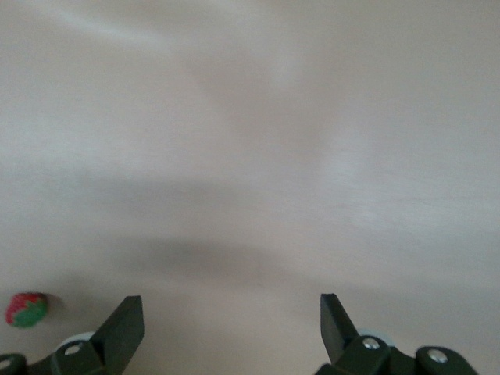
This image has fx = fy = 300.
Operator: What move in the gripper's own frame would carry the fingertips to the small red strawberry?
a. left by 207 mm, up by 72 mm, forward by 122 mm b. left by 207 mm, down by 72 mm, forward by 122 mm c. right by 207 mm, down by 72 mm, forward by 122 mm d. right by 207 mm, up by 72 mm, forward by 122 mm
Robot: b. left by 207 mm, down by 72 mm, forward by 122 mm
